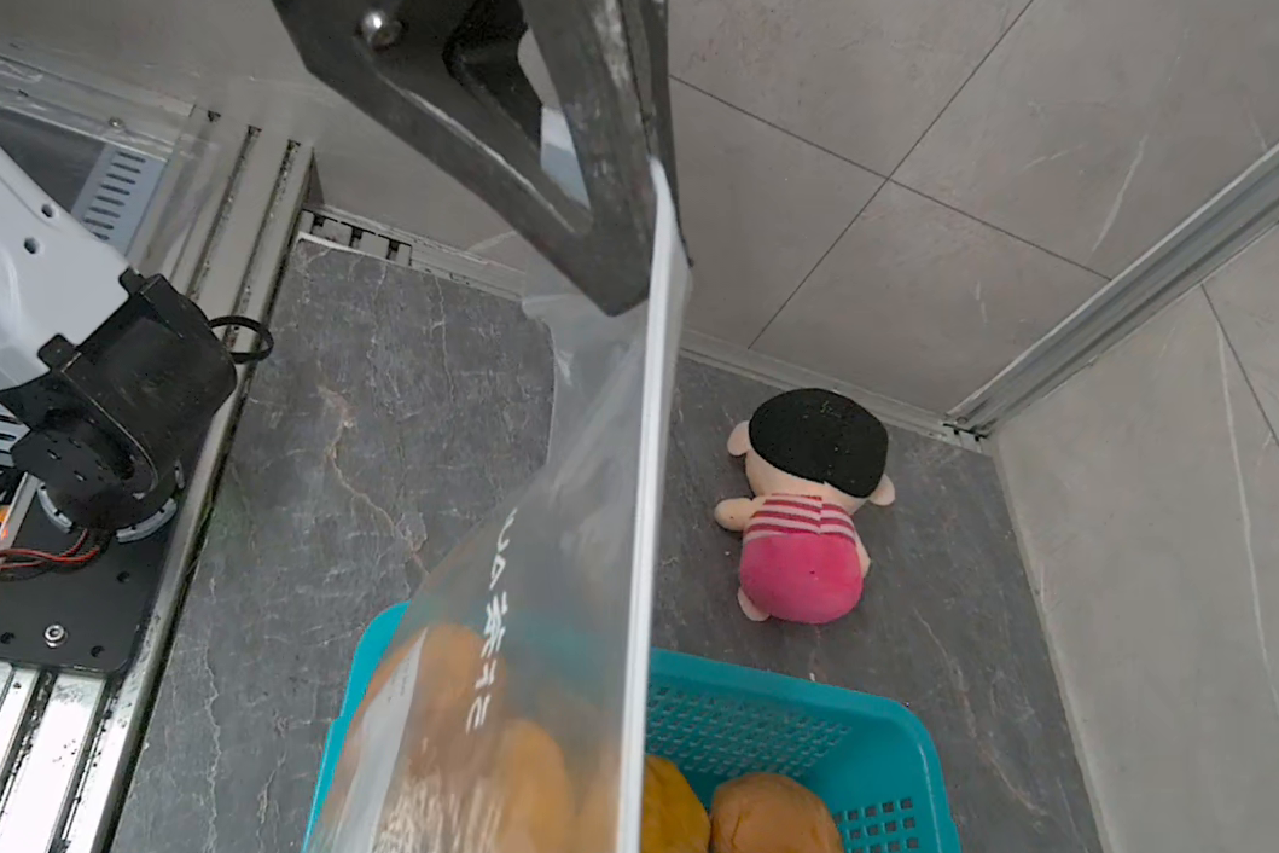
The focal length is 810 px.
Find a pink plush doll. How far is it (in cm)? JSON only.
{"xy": [813, 441], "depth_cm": 63.2}
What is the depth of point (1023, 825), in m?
0.635
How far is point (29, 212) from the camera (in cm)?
33.5
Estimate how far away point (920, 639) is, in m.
0.681
